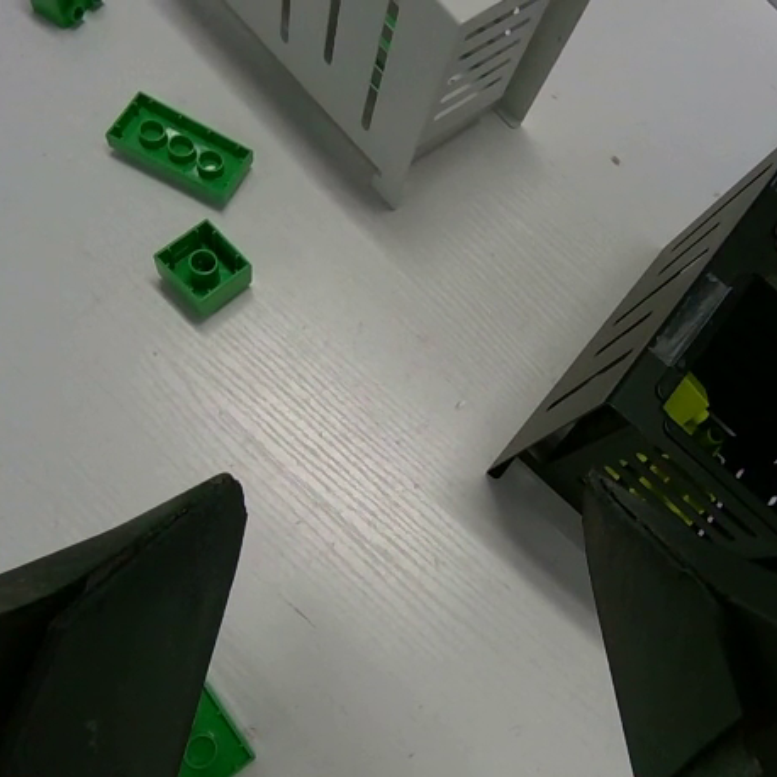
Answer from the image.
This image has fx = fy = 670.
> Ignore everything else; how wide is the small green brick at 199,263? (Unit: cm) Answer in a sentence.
To grasp the small green brick at 199,263, the gripper must open about 3.5 cm.
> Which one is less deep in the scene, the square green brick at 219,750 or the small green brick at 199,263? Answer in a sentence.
Of the small green brick at 199,263 and the square green brick at 219,750, the one nearer the lens is the square green brick.
